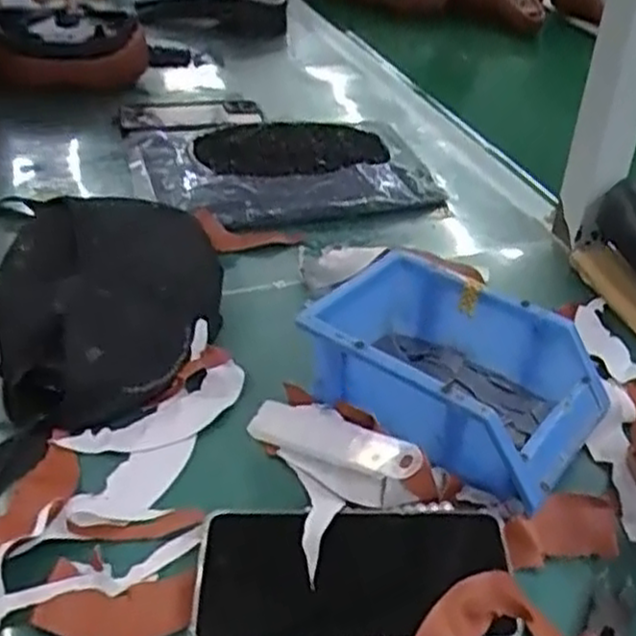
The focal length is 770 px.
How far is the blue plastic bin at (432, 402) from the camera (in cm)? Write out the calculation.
Endpoints: (320, 298), (582, 447)
Real span ≈ 19.4 cm
Span in pixels = √((582 − 320)² + (447 − 298)²) = 301 px
Depth = focal length × real span ÷ span in pixels = 770 × 19.4 ÷ 301 = 49.6 cm
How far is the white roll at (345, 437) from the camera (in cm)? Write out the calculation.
Endpoints: (256, 413), (422, 466)
Real span ≈ 10.5 cm
Span in pixels = √((422 − 256)² + (466 − 413)²) = 174 px
Depth = focal length × real span ÷ span in pixels = 770 × 10.5 ÷ 174 = 46.5 cm
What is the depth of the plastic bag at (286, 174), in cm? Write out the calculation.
Endpoints: (135, 192), (430, 170)
Real span ≈ 30.5 cm
Span in pixels = √((430 − 135)² + (192 − 170)²) = 296 px
Depth = focal length × real span ÷ span in pixels = 770 × 30.5 ÷ 296 = 79.3 cm
